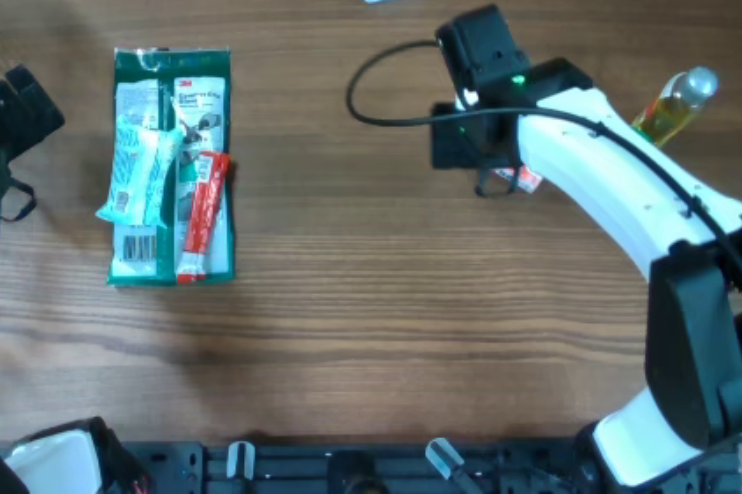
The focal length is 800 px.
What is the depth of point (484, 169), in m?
0.807
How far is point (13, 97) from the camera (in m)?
0.731
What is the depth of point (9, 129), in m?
0.738
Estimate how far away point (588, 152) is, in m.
0.547
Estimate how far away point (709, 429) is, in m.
0.452
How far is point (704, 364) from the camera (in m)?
0.445
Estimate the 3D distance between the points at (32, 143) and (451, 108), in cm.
40.6
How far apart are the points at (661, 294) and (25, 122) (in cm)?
55.6
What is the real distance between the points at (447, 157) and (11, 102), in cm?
41.9
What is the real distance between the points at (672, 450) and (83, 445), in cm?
45.5
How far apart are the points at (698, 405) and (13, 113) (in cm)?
59.7
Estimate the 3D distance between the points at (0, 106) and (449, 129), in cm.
42.8
